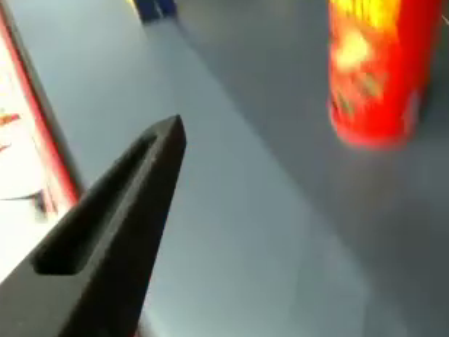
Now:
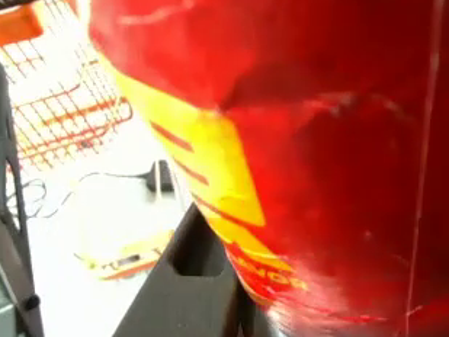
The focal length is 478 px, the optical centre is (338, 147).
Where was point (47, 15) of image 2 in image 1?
out of view
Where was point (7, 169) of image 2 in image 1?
out of view
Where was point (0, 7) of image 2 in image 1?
out of view
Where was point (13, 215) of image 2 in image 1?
out of view
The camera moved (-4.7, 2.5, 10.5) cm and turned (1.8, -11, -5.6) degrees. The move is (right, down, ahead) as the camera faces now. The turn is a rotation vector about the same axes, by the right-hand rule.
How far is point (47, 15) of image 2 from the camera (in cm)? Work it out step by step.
Match in image 1: out of view, so can't triangulate
Estimated depth ≈ 64.3 cm
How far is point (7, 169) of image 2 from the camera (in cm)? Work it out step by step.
Match in image 1: out of view, so can't triangulate
Estimated depth ≈ 40.2 cm
